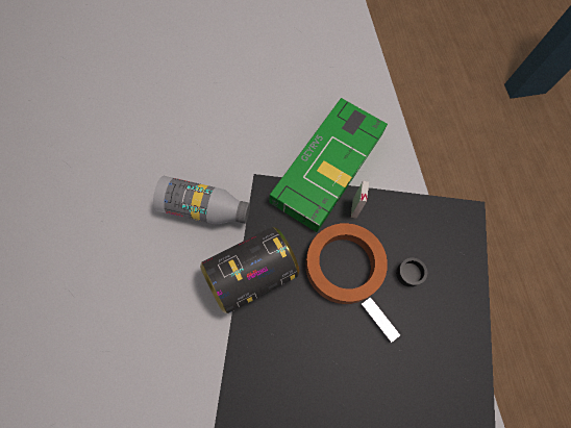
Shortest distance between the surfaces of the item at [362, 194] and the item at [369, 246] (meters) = 0.019m
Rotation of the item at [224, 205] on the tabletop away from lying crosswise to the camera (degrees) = 13°
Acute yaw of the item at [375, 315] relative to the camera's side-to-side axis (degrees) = 54°
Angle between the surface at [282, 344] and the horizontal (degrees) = 0°
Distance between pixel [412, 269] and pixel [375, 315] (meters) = 0.087m
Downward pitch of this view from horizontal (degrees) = 69°
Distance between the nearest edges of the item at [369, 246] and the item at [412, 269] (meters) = 0.019m
